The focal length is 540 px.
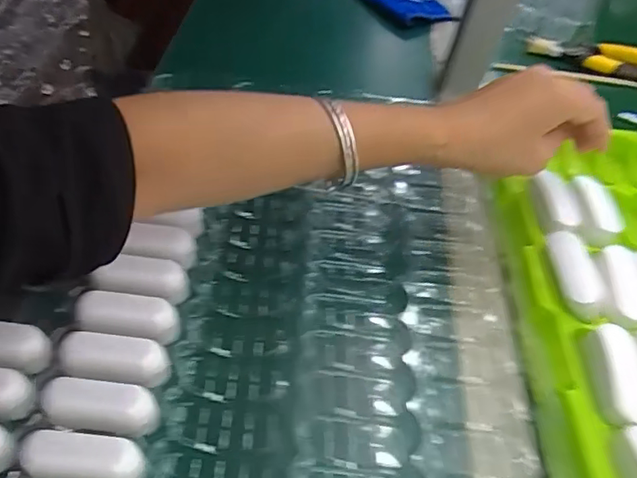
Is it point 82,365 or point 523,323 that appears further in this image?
point 523,323

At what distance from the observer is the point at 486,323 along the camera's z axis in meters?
0.40

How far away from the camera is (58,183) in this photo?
0.780ft

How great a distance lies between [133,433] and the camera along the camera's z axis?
0.969 feet

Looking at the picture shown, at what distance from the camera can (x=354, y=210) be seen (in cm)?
45.9

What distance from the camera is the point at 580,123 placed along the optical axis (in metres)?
0.40

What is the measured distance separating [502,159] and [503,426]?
0.17 meters

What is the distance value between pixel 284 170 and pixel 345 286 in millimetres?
122

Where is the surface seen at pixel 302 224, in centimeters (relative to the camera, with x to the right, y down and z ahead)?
(-1.3, -1.2, 42.8)

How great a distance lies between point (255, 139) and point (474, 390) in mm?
214

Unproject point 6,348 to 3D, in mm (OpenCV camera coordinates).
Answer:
(-188, 66, 310)

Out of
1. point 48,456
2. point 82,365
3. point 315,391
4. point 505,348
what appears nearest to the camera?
point 48,456

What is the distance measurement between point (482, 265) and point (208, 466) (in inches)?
9.83

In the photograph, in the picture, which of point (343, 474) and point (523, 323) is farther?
point (523, 323)

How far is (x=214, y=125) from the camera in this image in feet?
0.97

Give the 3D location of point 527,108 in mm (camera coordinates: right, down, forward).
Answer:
(133, -84, 361)

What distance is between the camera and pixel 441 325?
39.1 centimetres

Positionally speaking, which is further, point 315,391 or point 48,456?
point 315,391

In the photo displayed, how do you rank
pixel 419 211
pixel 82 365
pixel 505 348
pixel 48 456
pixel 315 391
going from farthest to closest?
pixel 419 211, pixel 505 348, pixel 315 391, pixel 82 365, pixel 48 456

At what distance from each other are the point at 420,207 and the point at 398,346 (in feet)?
0.47

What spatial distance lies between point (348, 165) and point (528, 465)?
20.9 cm

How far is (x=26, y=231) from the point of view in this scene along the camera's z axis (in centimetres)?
22.5

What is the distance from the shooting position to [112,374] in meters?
0.31
